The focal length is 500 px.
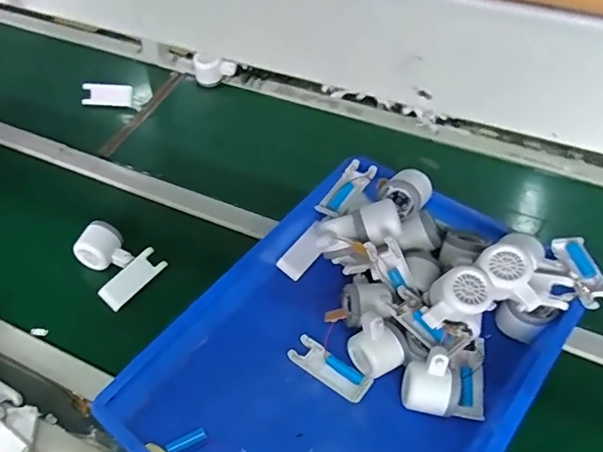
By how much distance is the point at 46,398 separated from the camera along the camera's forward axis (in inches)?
22.21

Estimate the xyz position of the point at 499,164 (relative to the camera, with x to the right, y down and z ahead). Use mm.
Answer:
(333, -100, 969)

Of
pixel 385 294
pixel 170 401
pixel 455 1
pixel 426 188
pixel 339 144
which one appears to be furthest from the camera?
pixel 339 144

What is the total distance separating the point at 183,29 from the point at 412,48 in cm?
8.8

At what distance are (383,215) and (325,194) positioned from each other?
9.5 centimetres

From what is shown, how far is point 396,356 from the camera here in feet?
2.044

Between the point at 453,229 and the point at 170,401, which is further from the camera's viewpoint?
the point at 453,229

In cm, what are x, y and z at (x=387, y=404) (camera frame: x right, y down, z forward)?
(10.2, 21.7, 61.1)

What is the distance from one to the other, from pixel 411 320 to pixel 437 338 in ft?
0.129

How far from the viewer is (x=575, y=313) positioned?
656 mm

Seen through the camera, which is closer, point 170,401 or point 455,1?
point 455,1

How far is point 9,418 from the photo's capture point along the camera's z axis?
536 millimetres

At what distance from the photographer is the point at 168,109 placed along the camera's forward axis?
0.968m

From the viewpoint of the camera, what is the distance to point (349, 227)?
71.7 cm

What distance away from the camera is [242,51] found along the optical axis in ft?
0.680

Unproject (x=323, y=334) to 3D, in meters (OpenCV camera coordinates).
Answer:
(0.028, 0.145, 0.665)

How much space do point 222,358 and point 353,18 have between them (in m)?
0.534

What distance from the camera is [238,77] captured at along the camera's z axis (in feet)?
3.405

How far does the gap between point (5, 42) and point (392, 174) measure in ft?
3.714

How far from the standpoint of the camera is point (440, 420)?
1.960ft

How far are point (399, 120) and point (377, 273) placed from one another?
16.12 inches

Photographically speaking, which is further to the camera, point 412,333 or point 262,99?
point 262,99

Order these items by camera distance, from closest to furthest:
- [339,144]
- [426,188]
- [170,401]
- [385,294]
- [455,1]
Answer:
[455,1], [170,401], [385,294], [426,188], [339,144]
